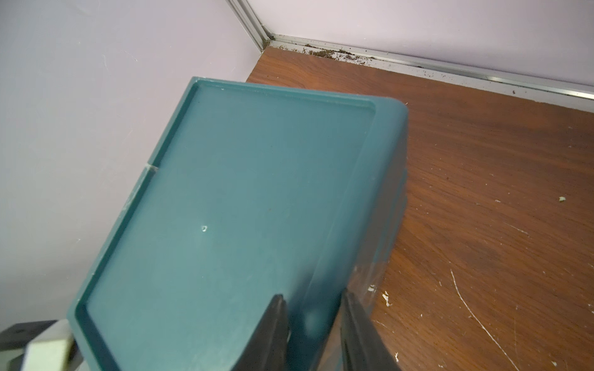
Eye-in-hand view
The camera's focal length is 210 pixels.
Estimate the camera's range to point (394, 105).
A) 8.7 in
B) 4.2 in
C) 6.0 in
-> B
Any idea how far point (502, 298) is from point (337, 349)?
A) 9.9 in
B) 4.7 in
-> A
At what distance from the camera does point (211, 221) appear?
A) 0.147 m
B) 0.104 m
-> A
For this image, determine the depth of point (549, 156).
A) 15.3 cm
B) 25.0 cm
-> B
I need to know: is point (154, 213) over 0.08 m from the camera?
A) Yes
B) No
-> A
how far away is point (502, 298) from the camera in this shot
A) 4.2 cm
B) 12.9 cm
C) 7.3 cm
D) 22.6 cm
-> D
